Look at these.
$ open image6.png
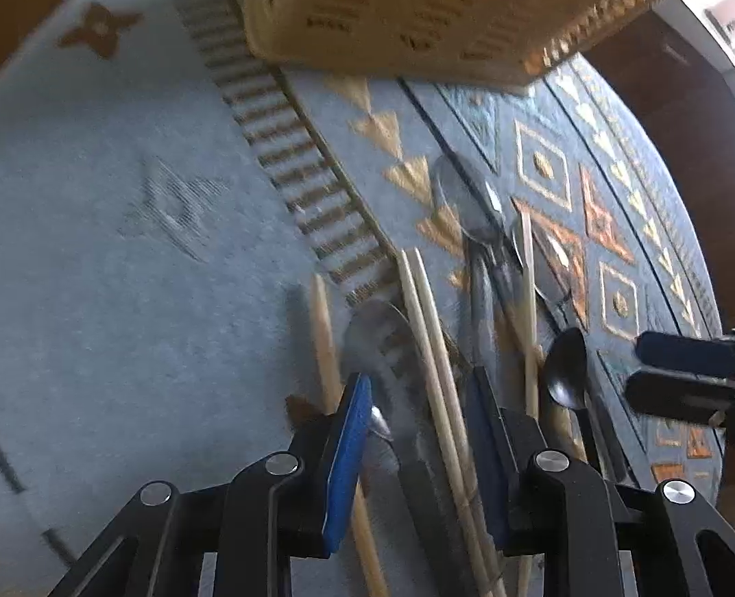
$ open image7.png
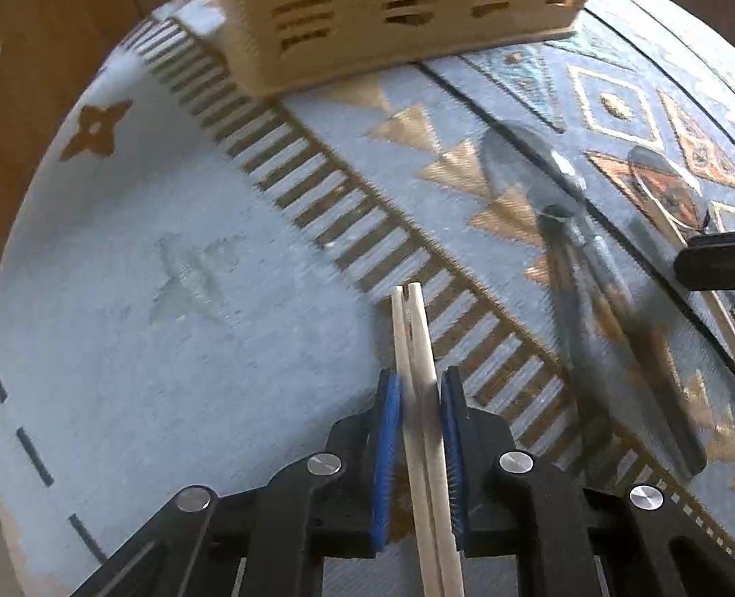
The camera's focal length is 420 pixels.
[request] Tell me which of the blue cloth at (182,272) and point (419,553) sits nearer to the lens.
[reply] point (419,553)
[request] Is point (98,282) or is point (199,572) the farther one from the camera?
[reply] point (98,282)
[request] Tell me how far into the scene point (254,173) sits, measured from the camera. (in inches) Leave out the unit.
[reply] 5.9
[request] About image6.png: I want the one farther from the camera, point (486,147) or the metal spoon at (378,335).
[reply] point (486,147)
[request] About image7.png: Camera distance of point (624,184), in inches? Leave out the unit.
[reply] 5.9
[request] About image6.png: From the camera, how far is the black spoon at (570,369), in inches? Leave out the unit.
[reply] 7.4
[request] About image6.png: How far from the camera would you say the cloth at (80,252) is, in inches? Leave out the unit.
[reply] 4.7
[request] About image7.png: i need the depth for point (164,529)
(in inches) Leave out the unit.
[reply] 2.4
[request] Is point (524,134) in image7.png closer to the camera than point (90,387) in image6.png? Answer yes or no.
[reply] no
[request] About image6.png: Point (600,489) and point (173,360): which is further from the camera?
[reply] point (173,360)
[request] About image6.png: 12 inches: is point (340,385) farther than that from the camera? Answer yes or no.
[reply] no
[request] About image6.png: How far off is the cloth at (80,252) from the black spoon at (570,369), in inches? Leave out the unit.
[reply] 8.4
